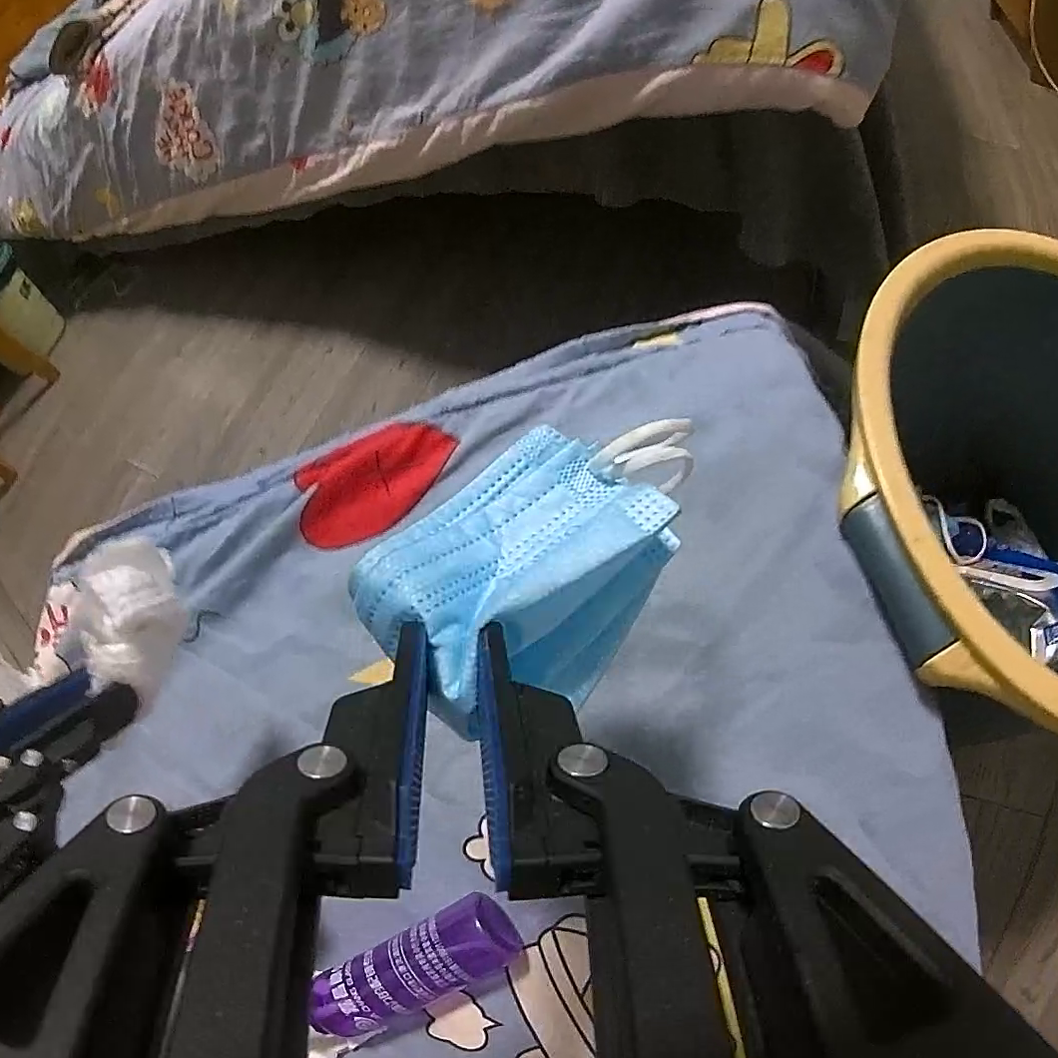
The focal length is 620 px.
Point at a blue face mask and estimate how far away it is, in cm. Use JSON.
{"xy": [550, 544], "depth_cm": 14.5}
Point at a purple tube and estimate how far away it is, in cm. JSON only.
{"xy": [461, 945], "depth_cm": 17.1}
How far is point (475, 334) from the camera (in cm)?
68.7
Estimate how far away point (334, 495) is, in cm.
31.3
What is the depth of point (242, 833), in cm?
6.2
